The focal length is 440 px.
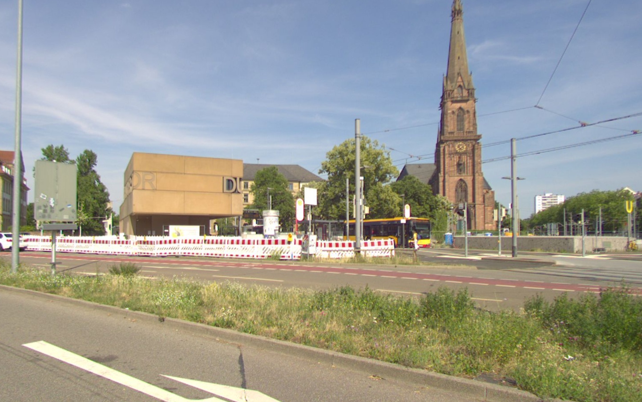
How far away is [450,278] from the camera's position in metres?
14.8

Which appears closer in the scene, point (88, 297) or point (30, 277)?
point (88, 297)

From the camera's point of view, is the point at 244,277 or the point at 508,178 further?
the point at 508,178

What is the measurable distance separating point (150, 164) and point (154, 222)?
5662 mm

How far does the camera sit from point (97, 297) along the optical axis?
8.27 m

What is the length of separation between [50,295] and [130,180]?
99.8 feet

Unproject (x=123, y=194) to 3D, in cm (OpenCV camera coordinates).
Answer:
(-2057, -62, 4437)

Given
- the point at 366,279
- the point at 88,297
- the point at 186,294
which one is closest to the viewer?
the point at 88,297

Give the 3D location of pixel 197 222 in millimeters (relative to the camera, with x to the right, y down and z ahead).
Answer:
(-11393, 1869, 39750)

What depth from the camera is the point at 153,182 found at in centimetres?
3443

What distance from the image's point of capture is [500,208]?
31.4m

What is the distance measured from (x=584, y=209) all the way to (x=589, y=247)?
573 centimetres

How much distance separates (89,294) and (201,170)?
28.4 meters

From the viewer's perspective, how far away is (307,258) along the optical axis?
2133cm

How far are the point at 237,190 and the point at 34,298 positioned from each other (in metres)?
29.1

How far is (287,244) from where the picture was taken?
20975mm

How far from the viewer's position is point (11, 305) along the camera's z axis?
26.5 feet

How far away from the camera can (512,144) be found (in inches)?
1135

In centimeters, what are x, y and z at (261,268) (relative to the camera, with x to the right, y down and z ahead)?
(-245, 270, 1803)

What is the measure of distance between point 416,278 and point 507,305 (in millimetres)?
5123

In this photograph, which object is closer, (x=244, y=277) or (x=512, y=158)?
(x=244, y=277)

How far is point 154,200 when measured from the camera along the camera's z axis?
34.3 metres

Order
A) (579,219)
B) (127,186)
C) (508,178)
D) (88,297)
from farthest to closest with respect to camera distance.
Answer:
(127,186) → (579,219) → (508,178) → (88,297)
